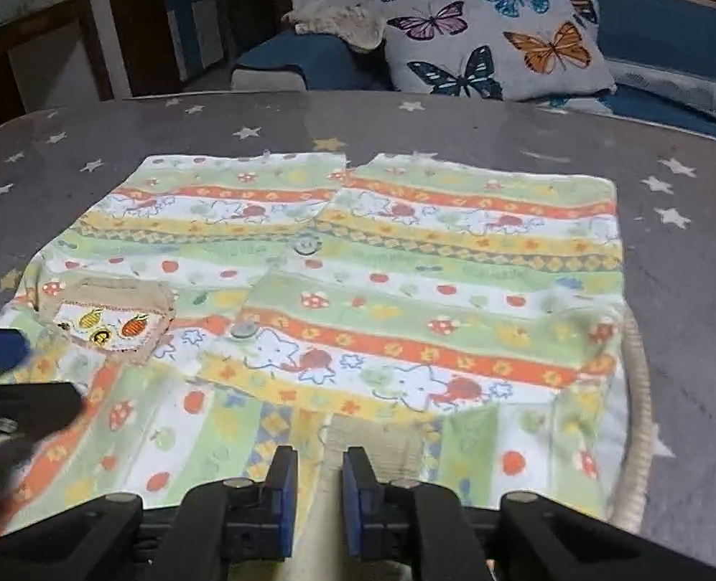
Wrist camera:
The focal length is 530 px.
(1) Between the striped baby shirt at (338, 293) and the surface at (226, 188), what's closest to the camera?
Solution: Looks like the striped baby shirt at (338, 293).
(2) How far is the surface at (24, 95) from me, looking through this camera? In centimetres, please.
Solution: Maybe 238.9 cm.
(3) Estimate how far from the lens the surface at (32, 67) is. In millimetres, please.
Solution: Somewhere near 2264 mm.
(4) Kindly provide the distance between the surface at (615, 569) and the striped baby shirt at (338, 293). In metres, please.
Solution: Close to 0.207 m.
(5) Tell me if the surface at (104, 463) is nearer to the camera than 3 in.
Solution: No
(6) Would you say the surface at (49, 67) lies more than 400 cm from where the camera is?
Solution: No
